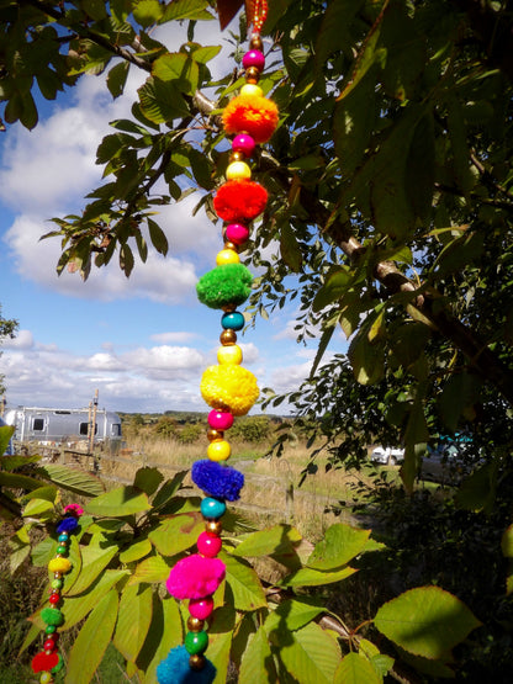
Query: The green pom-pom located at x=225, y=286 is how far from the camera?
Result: 31.6 centimeters
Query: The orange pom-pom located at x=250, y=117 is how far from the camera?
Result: 33.7 centimeters
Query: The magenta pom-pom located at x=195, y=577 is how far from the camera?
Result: 27.4 centimeters
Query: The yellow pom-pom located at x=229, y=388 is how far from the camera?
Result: 30.1 centimeters
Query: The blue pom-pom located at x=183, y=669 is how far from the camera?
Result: 28.2 centimeters
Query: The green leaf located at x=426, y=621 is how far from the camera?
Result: 31.8 centimeters
